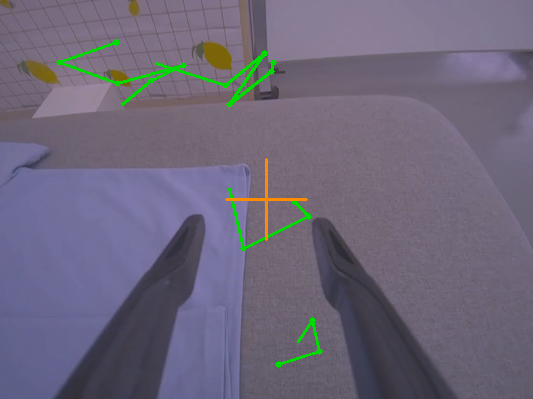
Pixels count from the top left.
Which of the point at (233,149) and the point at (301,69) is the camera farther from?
point at (301,69)

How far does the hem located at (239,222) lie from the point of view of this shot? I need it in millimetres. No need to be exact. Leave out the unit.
291

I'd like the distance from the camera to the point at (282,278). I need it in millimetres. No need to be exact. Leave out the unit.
262

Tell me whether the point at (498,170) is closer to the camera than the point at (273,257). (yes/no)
No

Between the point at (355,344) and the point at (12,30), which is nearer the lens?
point at (355,344)

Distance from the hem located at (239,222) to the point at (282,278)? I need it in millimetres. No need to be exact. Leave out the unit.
74

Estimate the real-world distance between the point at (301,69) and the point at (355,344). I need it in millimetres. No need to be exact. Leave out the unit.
1213

